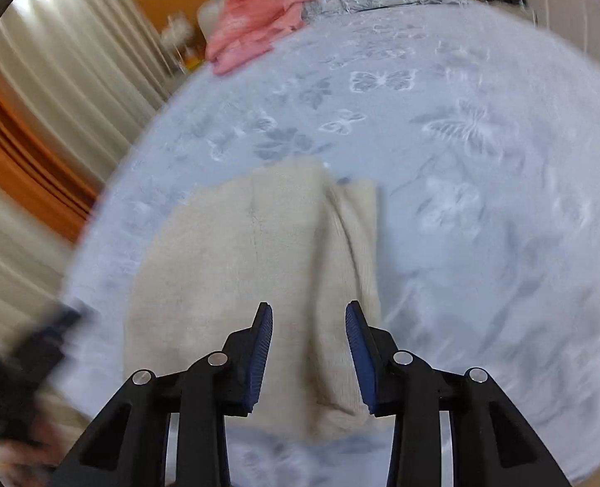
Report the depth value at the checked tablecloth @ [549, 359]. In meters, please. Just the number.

No checked tablecloth in view

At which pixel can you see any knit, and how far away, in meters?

[347, 258], 0.196m

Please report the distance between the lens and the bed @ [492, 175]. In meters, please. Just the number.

0.203

